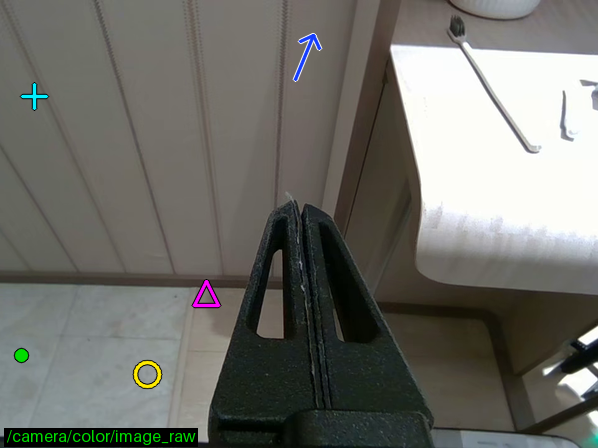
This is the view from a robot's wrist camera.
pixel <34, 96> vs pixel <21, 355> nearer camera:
Pixel <34, 96>.
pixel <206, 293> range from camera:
1044 millimeters.
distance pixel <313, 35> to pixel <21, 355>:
942 millimeters.
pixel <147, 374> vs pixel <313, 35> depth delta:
349 millimeters.
